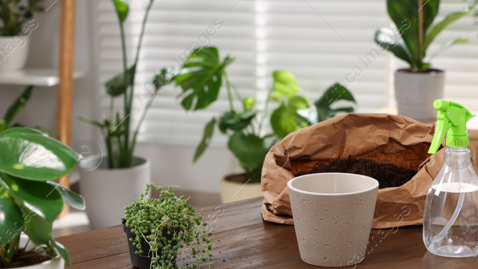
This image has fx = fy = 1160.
### Let me know the depth of the paper soil bag near (356, 144). Measure in m. Roughly is fine.
From the lens, the paper soil bag near (356, 144) is about 2.0 m away.

